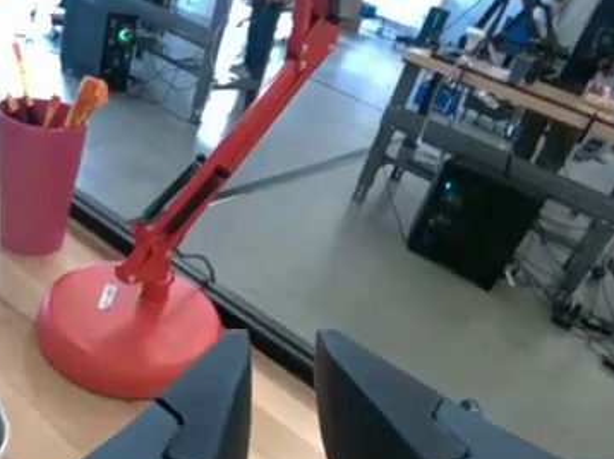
Which way should the wrist camera pan, right or left, to bring the red cup to the middle of the image? left
To back away from the red cup, should the gripper move toward the right or left side of the image? right
